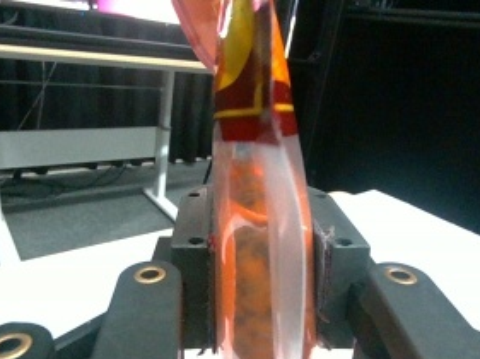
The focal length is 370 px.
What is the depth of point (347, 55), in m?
1.425
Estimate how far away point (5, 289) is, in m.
0.308
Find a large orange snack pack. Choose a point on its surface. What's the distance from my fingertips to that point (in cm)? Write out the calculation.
Where the fingertips would meet: at (250, 230), depth ~ 11.4 cm
Large orange snack pack: at (262, 217), depth ~ 7.3 cm
Forward = object depth - fingertip depth = 7.3 - 11.4 = -4.1 cm
Right of the fingertips ~ -0.1 cm
Down from the fingertips ~ -0.5 cm
Straight-line distance = sqrt(forward**2 + right**2 + down**2) = sqrt((-4.1)**2 + (-0.1)**2 + (-0.5)**2) = 4.1 cm
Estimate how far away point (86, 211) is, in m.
1.784
